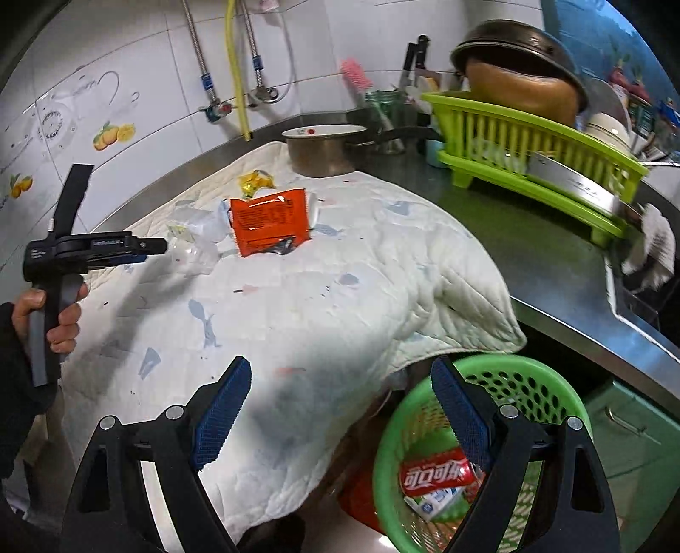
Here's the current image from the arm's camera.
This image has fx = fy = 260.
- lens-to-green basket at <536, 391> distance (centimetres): 25
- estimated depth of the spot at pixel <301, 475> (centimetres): 25
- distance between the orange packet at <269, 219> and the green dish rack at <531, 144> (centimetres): 42
